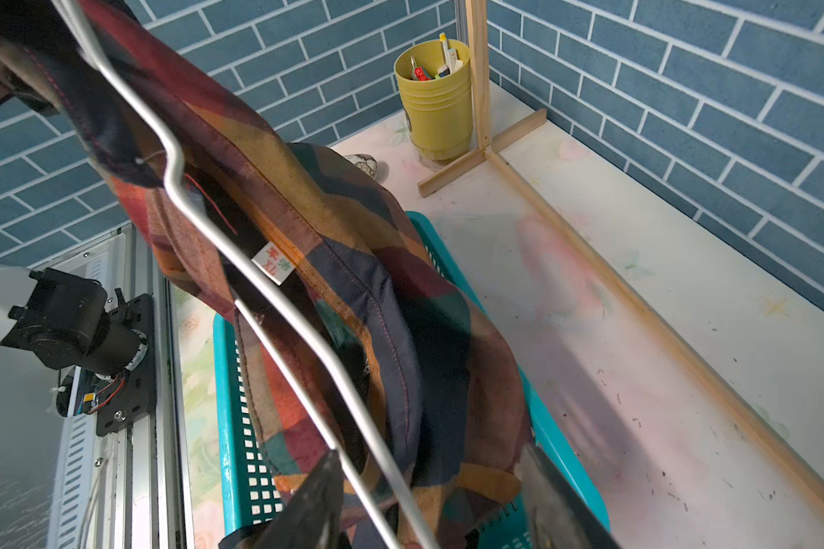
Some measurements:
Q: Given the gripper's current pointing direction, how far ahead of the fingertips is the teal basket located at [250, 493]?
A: 116 mm
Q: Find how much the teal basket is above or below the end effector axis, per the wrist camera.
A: down 202 mm
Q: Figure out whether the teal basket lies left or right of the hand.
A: left
